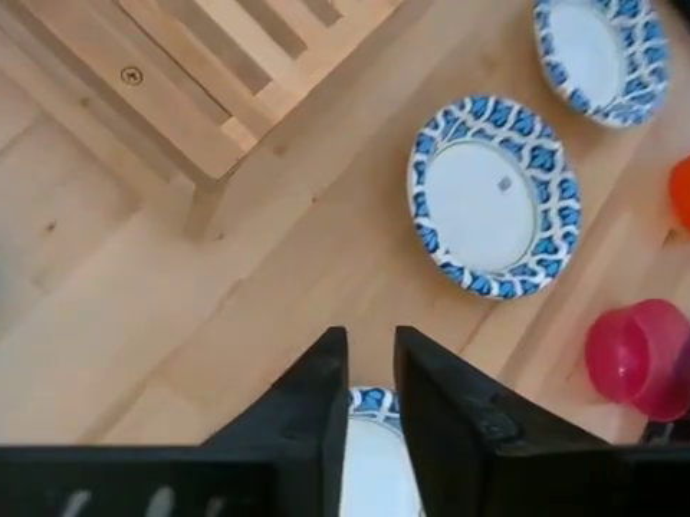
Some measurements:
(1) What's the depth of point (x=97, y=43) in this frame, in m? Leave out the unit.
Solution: 0.189
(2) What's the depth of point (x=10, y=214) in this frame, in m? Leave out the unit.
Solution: 0.312
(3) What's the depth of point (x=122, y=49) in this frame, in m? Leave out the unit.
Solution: 0.193
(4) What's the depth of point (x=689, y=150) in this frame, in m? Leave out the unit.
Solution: 0.570
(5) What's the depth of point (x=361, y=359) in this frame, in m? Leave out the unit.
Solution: 0.396
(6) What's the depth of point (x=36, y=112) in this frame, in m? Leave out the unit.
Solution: 0.324
